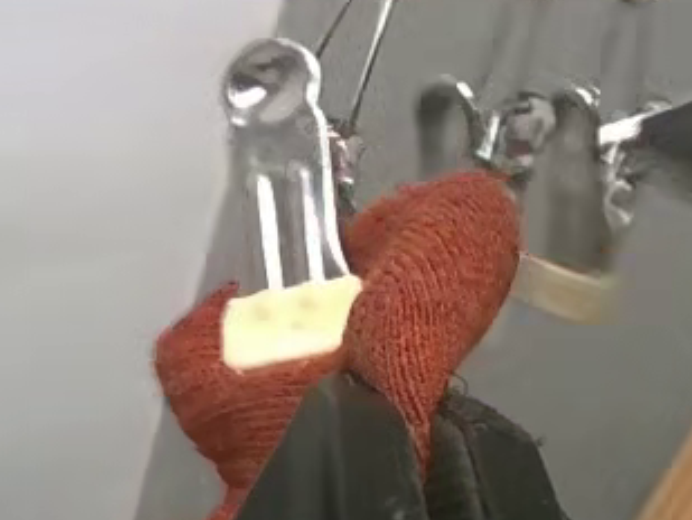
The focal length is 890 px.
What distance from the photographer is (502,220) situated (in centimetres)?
11.6

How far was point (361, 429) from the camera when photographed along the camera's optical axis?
0.075 m

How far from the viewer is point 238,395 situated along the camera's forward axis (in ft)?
0.342

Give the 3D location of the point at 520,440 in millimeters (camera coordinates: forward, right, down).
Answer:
(79, 16, 16)

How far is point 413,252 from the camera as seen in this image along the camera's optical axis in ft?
0.349

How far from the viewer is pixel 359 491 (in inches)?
2.68

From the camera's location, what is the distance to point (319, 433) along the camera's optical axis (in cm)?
7.5

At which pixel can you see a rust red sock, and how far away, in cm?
[370,303], 9.6 cm

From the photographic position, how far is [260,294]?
0.391 feet

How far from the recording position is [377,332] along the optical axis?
92 millimetres
